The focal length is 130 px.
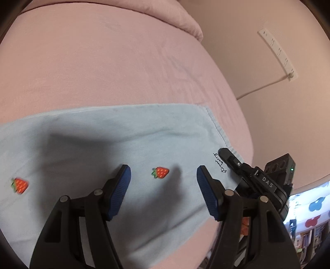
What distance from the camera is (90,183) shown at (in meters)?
0.085

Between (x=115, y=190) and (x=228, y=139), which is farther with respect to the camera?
(x=228, y=139)

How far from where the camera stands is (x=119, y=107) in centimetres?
12.4

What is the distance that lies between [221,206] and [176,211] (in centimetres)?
6.9

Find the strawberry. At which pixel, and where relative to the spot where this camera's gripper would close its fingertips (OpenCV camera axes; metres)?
(161, 172), offset (-0.004, 0.004, -0.004)

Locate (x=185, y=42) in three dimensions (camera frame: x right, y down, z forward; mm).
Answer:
(67, -305, 336)

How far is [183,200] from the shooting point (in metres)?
0.130

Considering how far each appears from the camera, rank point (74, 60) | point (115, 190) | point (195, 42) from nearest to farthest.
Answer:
point (115, 190), point (74, 60), point (195, 42)

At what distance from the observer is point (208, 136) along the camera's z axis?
0.194 metres

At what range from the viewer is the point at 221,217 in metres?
0.060

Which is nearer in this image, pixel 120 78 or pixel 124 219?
pixel 124 219

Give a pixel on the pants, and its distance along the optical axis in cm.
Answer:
(116, 145), 11.0 cm

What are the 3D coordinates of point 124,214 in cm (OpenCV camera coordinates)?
(-3.5, 6.8, 9.0)

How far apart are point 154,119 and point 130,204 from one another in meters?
0.094

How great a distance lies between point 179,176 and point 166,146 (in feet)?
0.120

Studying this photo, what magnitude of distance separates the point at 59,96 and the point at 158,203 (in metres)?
0.145

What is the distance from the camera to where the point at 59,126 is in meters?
0.079

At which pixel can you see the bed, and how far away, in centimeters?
[103,62], 13.6 centimeters

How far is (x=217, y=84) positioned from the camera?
34.4 cm

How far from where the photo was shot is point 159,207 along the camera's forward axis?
111 mm
